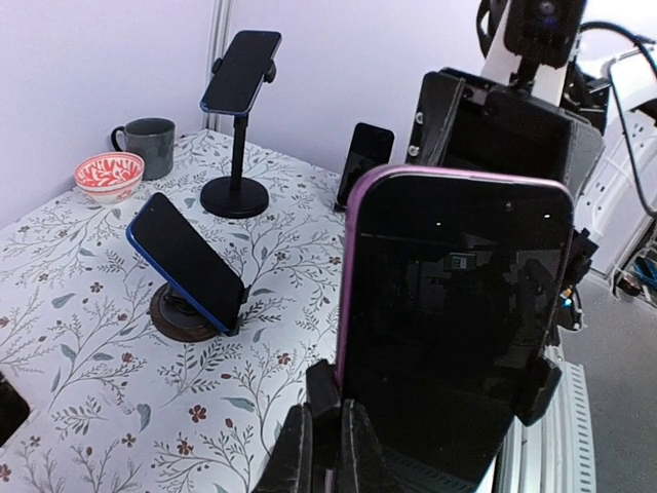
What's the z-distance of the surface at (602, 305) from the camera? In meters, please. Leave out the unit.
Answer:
0.532
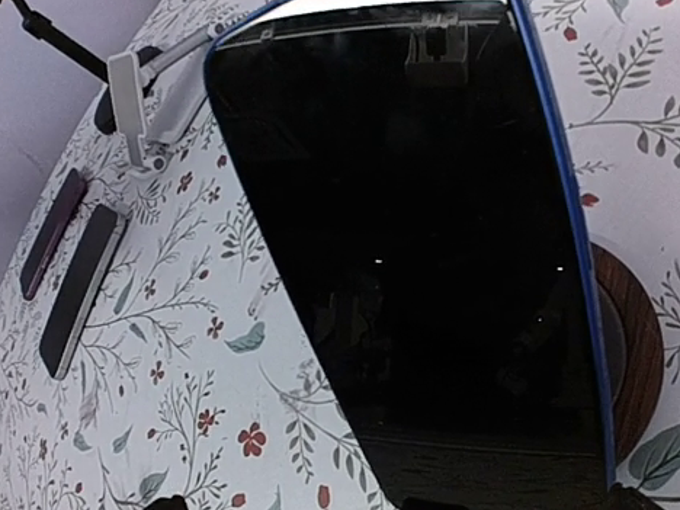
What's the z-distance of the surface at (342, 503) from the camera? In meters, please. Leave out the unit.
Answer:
0.174
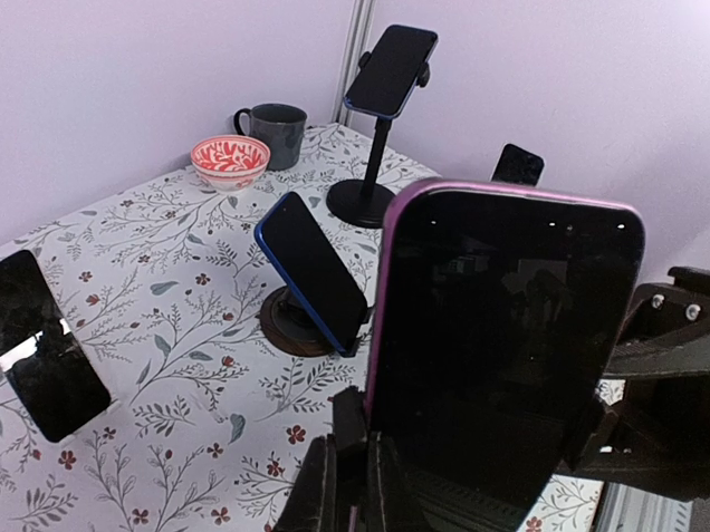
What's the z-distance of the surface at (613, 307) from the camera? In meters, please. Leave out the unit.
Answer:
0.085
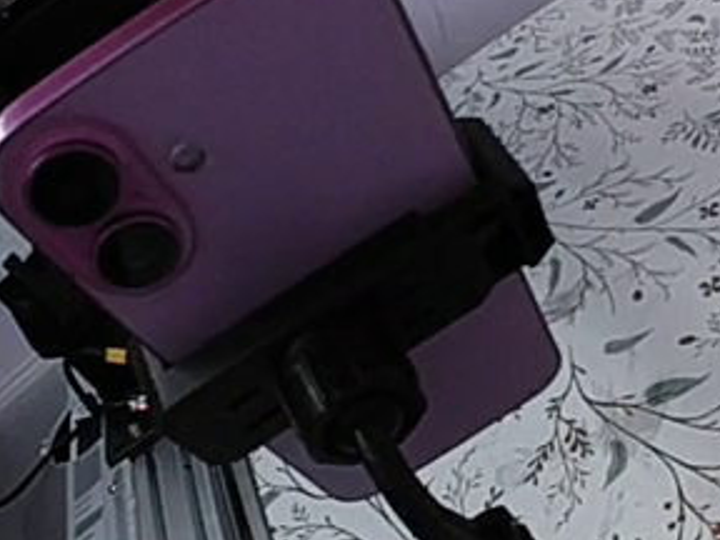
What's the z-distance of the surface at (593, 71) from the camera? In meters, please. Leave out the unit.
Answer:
0.652
